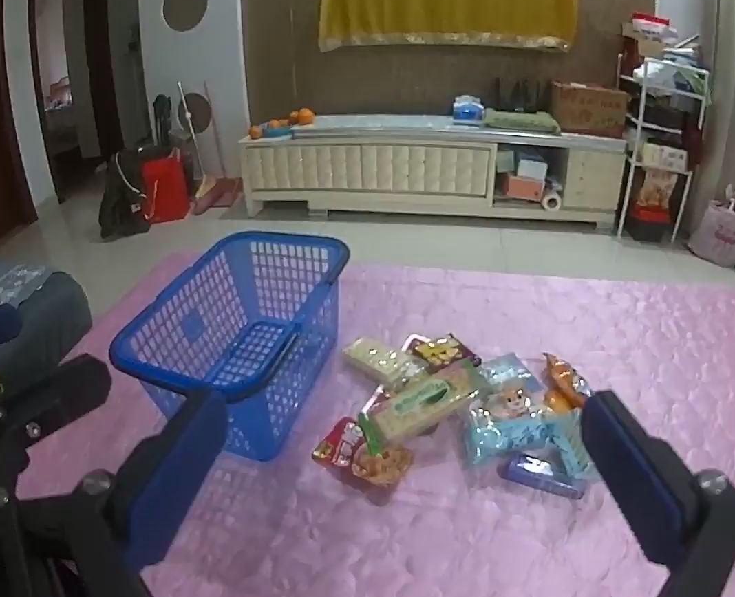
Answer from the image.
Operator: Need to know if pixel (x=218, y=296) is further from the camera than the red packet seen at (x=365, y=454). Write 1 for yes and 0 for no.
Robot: 1
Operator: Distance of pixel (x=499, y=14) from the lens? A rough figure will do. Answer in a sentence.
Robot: Looking through the camera, pixel (x=499, y=14) is about 1474 mm away.
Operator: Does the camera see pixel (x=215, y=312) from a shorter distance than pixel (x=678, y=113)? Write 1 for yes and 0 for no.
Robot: 1
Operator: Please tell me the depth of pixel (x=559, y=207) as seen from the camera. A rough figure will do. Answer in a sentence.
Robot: In camera coordinates, pixel (x=559, y=207) has a depth of 1667 mm.
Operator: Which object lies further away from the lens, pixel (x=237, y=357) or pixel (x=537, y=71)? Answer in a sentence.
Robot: Of pixel (x=237, y=357) and pixel (x=537, y=71), the one with the larger depth is pixel (x=537, y=71).
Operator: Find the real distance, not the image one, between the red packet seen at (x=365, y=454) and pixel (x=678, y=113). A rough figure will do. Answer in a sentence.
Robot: The actual distance between the red packet seen at (x=365, y=454) and pixel (x=678, y=113) is close to 1812 mm.
